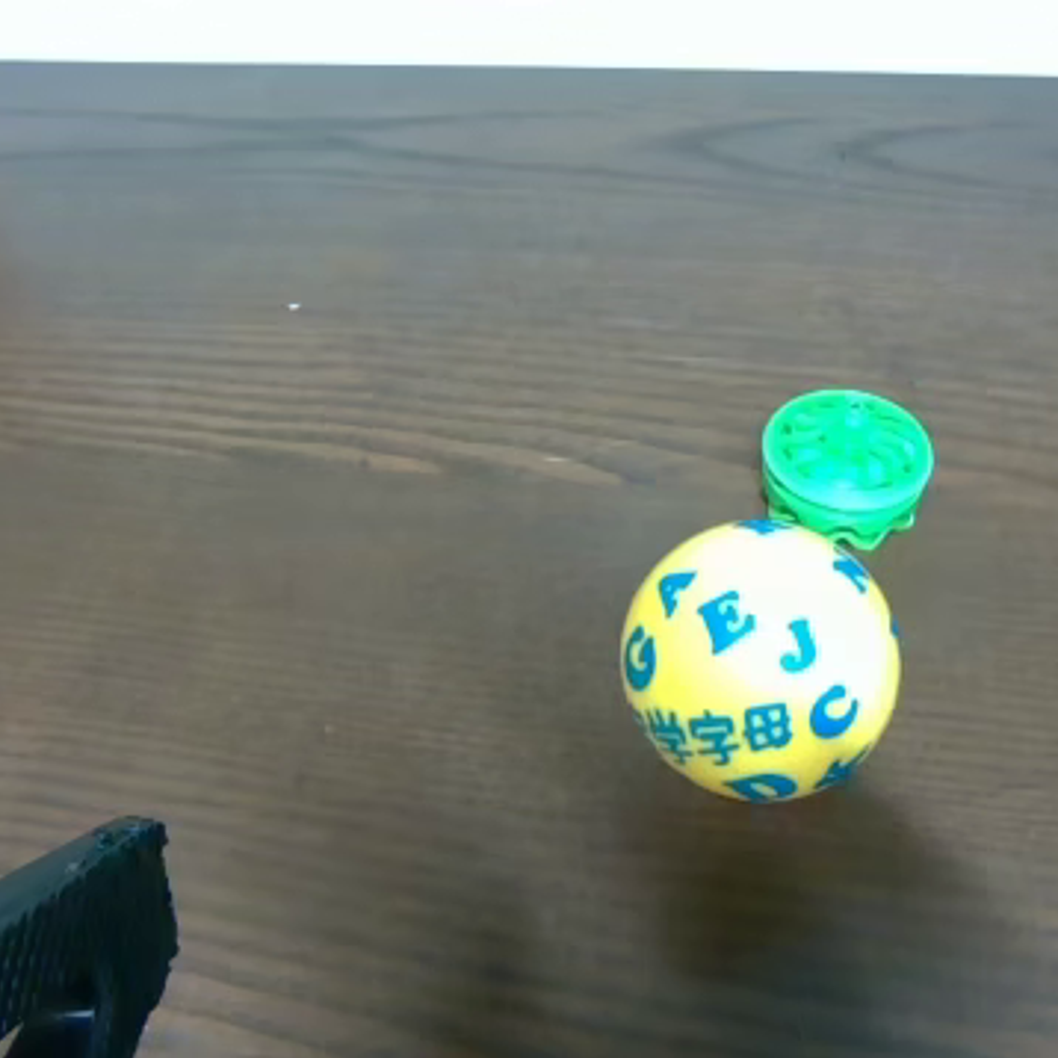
Compute the depth of the ball in camera coordinates. (in centimeters) 20.0 cm.
Determine the physical width of the ball. (in centimeters) 6.1 cm.
